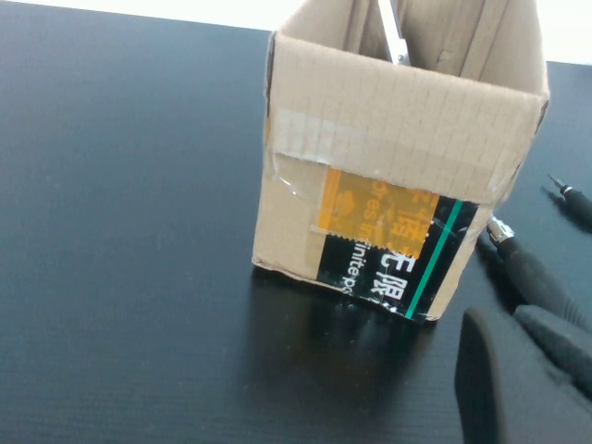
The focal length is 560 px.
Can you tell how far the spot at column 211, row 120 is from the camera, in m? Close to 0.410 m.
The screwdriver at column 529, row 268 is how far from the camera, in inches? Maybe 12.1 in.
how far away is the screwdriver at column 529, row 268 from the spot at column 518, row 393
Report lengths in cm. That's roughly 25.1 cm.
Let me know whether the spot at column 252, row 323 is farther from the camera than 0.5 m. No.
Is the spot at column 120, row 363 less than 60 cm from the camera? Yes.
